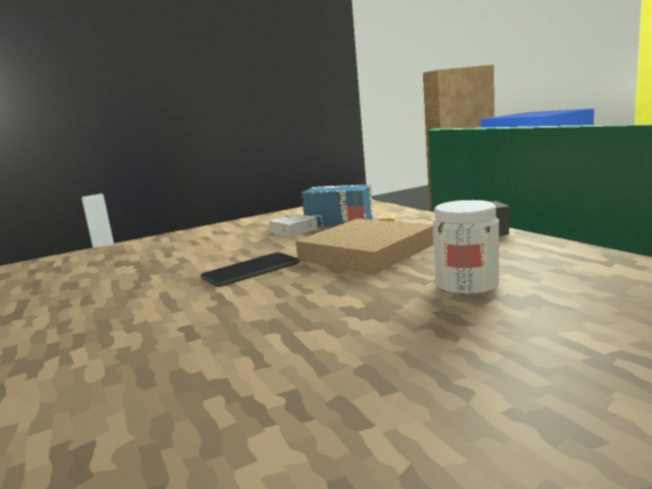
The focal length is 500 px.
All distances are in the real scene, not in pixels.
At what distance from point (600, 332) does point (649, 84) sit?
2.341 meters

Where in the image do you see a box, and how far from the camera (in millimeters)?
(365, 245), 789 millimeters

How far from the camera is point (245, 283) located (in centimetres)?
77.1

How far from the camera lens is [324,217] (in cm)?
108.3

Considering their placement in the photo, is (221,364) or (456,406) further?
(221,364)

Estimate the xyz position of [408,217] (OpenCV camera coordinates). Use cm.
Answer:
(17.6, -5.8, 109.4)

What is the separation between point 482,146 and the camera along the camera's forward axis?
1312mm

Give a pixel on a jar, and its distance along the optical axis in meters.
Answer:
(467, 248), 0.619 meters

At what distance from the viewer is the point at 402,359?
0.502 m

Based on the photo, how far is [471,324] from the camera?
563 millimetres

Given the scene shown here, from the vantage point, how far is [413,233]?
82.5 cm

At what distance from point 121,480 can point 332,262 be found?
1.631 ft

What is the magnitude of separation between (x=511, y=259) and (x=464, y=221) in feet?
0.625

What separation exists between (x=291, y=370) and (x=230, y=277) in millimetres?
313

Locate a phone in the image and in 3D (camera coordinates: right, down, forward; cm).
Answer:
[249,269], at (-12.5, 4.1, 81.3)

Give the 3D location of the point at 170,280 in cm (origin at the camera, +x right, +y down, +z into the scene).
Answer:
(-25.8, 6.0, 82.3)

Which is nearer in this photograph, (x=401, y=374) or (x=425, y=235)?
(x=401, y=374)

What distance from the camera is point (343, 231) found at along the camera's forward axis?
885mm

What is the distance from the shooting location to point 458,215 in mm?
615

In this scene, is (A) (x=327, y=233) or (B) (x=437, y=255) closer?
(B) (x=437, y=255)
